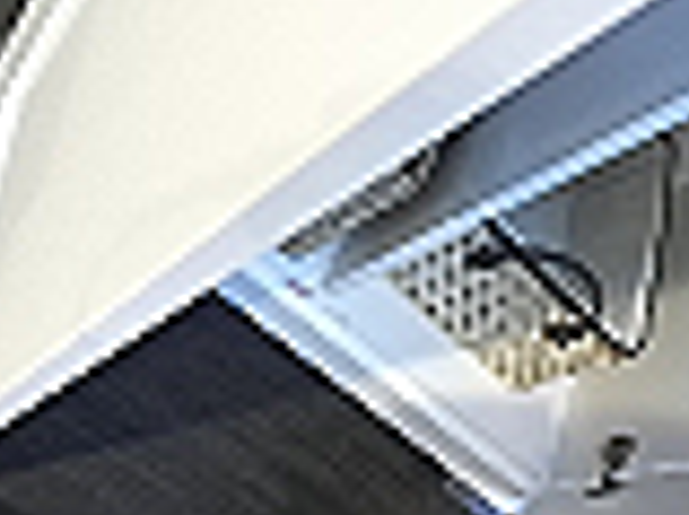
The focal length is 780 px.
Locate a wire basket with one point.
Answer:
(527, 301)

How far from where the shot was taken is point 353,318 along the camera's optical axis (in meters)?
0.926

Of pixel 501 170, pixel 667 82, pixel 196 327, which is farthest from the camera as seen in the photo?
pixel 196 327

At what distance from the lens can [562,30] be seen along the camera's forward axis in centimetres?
12.5

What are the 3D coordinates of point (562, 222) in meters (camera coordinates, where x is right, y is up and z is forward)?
(0.334, 0.054, 1.186)

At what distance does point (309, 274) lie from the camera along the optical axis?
896mm

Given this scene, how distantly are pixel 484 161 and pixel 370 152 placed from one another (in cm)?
59.6

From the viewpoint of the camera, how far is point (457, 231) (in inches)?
28.67

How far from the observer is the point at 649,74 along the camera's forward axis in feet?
1.931

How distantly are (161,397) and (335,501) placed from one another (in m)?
0.242

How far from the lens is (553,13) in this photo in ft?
0.411

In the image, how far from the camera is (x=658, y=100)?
559mm

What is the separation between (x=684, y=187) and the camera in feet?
3.994

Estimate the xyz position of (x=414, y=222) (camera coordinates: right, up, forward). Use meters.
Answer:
(0.071, 0.035, 0.786)

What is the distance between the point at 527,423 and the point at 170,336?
0.487 meters

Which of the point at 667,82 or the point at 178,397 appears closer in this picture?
the point at 667,82

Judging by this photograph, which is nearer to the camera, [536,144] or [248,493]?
[536,144]

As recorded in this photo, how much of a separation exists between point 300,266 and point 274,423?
18.1 cm

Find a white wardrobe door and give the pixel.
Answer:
[370, 74]
